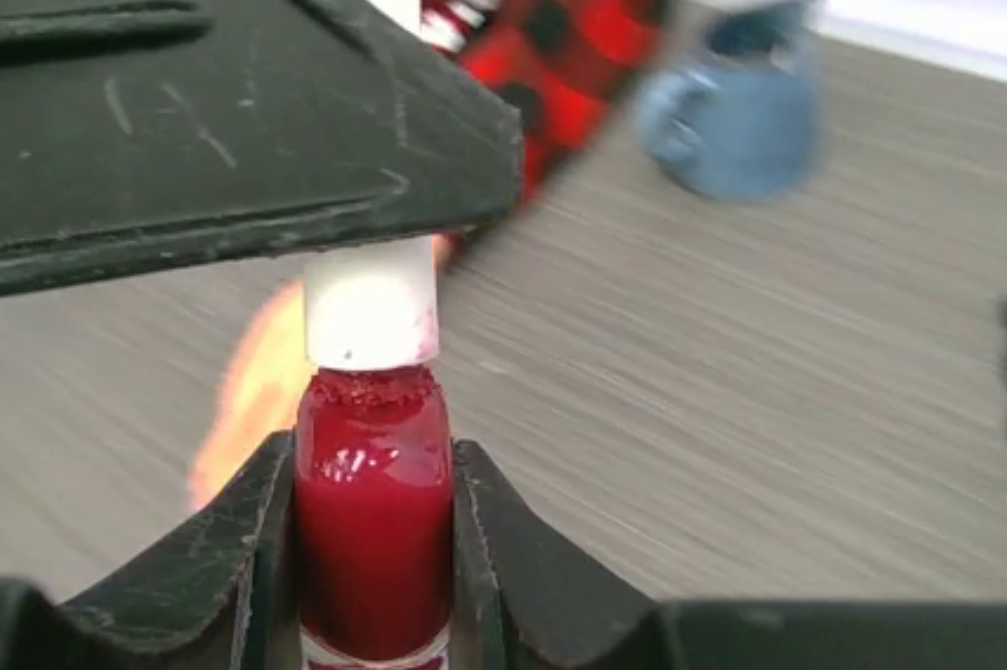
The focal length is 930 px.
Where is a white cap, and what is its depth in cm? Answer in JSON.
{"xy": [371, 296], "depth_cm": 10.3}
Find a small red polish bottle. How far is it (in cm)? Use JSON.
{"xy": [376, 425], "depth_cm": 10.6}
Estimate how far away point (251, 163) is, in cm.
9.4
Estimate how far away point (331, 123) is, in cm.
9.5
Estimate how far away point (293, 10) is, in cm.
9.2
